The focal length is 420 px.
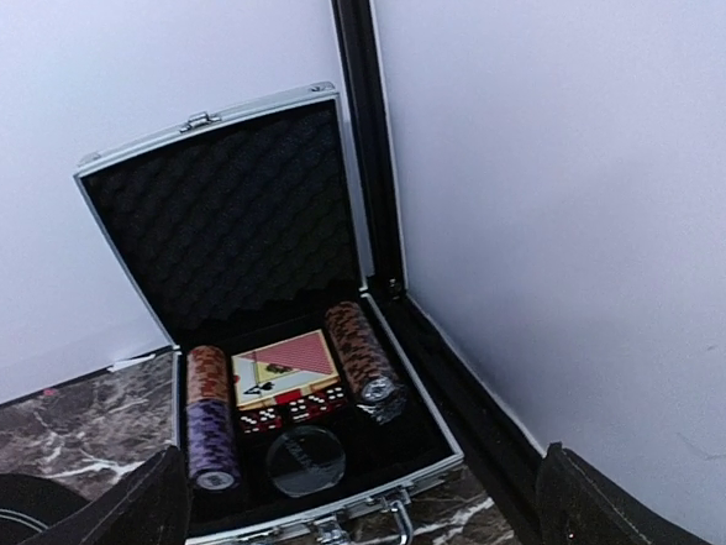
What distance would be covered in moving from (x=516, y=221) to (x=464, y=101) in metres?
0.088

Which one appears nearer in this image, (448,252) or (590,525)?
(590,525)

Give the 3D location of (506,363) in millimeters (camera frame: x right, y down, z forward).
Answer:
(122, 78, 340)

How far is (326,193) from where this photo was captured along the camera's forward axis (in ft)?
1.131

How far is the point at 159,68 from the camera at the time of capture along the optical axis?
0.310 metres

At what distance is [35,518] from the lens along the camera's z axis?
0.264 meters

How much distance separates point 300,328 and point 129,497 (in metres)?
0.331

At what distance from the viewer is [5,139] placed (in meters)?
0.277

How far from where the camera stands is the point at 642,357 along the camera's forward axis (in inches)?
7.59

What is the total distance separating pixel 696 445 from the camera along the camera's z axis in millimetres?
165

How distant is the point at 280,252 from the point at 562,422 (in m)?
0.270

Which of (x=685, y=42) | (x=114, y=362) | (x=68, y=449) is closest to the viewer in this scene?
(x=685, y=42)

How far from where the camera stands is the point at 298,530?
0.827ft

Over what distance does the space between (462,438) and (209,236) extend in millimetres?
267

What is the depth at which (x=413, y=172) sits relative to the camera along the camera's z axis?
0.379m

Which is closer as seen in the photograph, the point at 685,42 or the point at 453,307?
the point at 685,42

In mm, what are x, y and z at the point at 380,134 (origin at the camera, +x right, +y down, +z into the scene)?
(17, -134, 395)

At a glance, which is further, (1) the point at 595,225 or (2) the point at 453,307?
(2) the point at 453,307

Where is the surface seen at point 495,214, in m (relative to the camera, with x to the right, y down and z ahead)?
(0.093, -0.040, 0.283)

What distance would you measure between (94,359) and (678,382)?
554 mm

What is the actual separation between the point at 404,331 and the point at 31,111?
439 millimetres

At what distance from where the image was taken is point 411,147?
1.192 ft

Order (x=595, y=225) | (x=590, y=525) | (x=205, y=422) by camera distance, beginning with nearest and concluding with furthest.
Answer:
1. (x=590, y=525)
2. (x=595, y=225)
3. (x=205, y=422)
